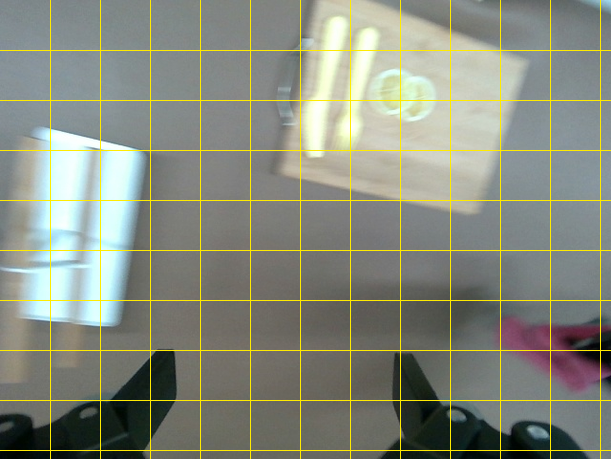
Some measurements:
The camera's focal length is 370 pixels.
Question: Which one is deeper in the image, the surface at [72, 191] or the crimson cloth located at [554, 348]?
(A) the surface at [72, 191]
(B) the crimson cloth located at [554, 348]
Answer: (B) the crimson cloth located at [554, 348]

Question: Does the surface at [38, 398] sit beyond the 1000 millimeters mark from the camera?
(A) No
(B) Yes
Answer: (A) No

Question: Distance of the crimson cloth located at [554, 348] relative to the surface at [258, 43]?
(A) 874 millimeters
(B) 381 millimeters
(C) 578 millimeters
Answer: (C) 578 millimeters

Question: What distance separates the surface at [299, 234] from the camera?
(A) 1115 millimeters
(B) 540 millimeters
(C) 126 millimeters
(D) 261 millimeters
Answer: (B) 540 millimeters

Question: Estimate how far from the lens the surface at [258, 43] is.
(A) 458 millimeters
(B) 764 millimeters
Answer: (A) 458 millimeters

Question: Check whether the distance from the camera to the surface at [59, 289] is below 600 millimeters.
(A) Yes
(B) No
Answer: (A) Yes

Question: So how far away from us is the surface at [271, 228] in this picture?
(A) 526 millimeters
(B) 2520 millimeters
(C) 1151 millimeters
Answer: (A) 526 millimeters

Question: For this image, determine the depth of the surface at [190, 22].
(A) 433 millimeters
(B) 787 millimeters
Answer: (A) 433 millimeters

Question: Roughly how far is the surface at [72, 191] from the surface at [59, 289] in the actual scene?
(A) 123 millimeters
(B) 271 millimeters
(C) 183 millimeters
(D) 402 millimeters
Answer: (A) 123 millimeters

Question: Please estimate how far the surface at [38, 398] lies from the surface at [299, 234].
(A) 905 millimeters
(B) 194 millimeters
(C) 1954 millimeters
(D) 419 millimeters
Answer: (D) 419 millimeters

